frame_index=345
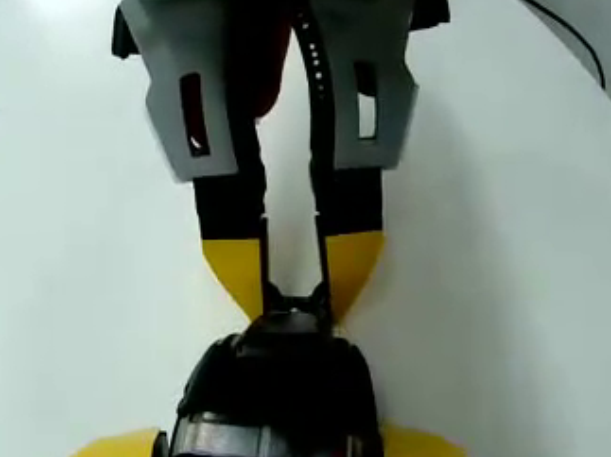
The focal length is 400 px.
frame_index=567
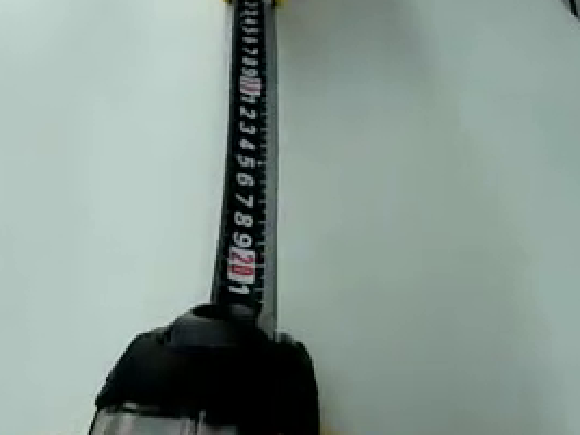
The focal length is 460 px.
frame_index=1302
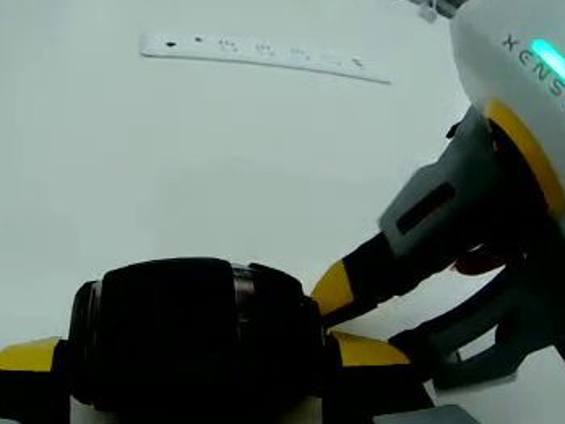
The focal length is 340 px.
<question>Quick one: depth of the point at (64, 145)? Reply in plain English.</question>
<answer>Around 19.6 cm.</answer>
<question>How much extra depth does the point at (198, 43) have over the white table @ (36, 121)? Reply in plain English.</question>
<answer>About 12.7 cm.</answer>
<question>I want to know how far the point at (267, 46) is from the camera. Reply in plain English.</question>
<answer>Looks like 36.3 cm.</answer>
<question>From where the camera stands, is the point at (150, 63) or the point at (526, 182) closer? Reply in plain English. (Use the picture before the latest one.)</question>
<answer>The point at (526, 182) is closer.</answer>
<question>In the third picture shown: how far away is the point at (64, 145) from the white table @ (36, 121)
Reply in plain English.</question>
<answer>That's roughly 3.9 cm.</answer>
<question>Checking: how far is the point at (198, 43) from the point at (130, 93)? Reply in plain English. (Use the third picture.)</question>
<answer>Somewhere around 12.1 cm.</answer>
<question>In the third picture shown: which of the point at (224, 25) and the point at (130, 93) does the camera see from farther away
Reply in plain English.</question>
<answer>The point at (224, 25) is farther.</answer>
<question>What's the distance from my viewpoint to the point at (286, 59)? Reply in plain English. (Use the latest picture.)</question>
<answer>35.5 cm from the camera.</answer>
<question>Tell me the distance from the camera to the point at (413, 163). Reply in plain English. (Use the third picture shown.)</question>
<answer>The camera is 30.3 cm from the point at (413, 163).</answer>
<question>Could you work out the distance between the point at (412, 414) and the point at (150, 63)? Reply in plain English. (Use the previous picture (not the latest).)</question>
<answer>approx 22.7 cm</answer>
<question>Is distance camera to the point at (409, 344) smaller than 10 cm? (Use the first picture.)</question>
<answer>No</answer>
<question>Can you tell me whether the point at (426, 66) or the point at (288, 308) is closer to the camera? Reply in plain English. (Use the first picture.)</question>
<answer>The nearer one is the point at (288, 308).</answer>
